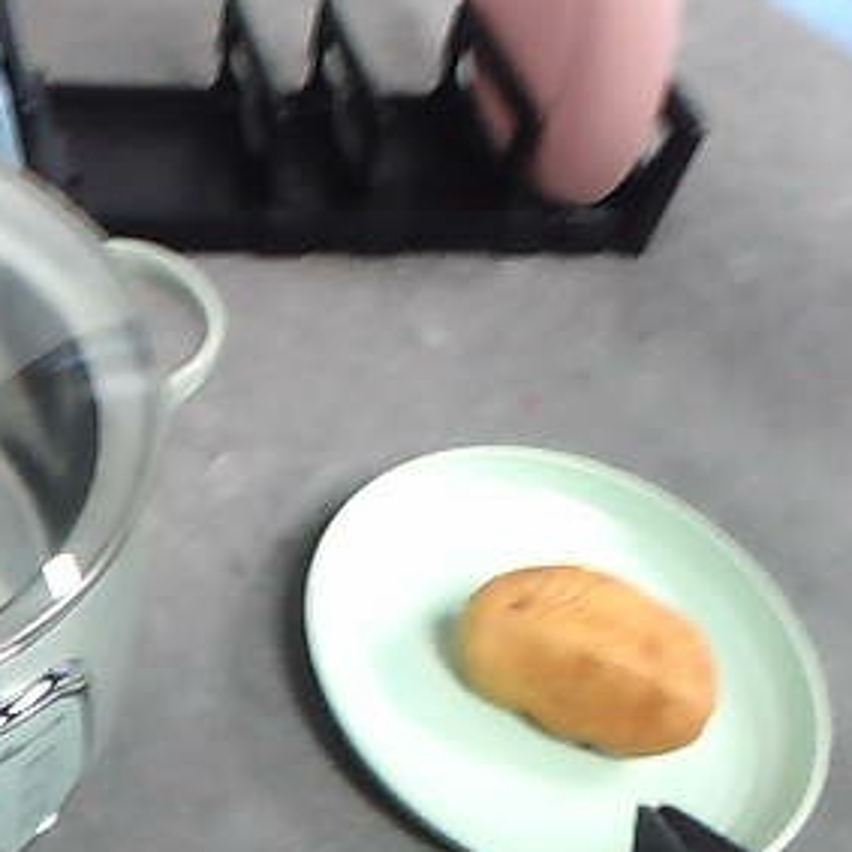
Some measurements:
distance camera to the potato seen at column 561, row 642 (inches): 19
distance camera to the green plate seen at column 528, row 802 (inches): 20
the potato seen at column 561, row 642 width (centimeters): 6
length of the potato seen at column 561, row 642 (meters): 0.09
